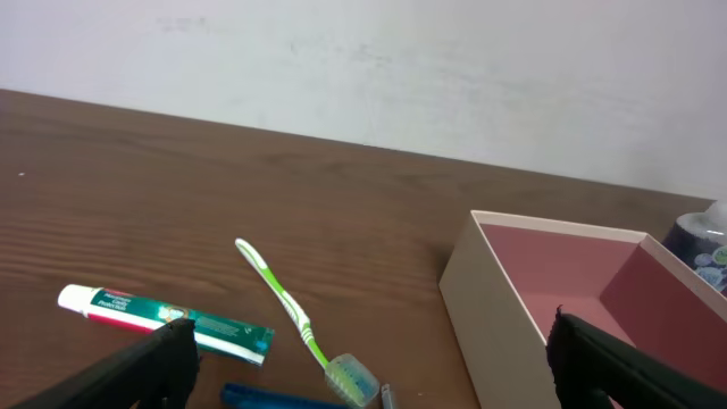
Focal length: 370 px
Is the gripper's horizontal pixel coordinate larger or smaller than the toothpaste tube's, when x is measured from the right edge of the camera image? Answer: smaller
Put a dot at the midpoint of the bottle at x=695, y=240 and the toothpaste tube: is the bottle at x=695, y=240 to the dot's left or right? Answer: right
On a round trip from its current spot to the bottle at x=695, y=240 and back, does the gripper's return leg head left in the camera view? Answer: yes
Sorting the toothpaste tube and the bottle at x=695, y=240 by pixel row counted from the top, smallest first, which ends up first in the list: the toothpaste tube or the bottle at x=695, y=240? Answer: the bottle
